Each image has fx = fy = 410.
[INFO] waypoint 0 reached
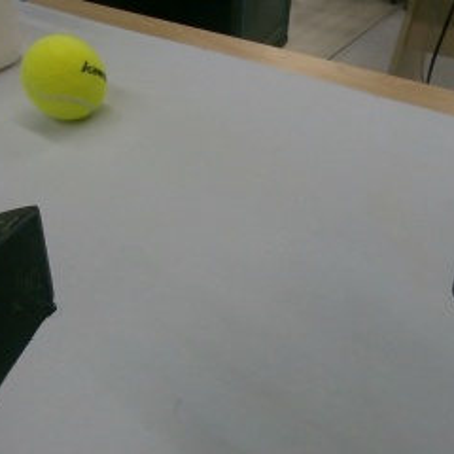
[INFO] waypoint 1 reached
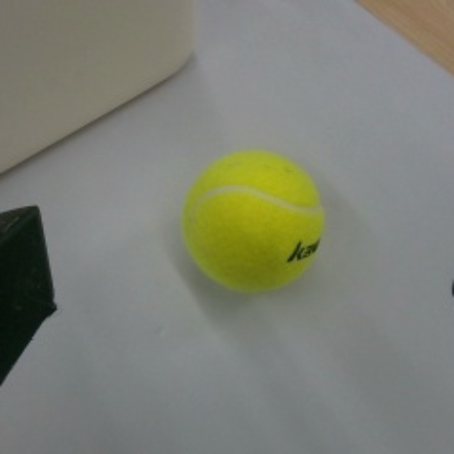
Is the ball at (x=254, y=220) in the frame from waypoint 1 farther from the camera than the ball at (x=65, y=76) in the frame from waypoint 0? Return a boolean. False
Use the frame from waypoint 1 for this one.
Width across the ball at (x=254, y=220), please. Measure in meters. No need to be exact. 0.06
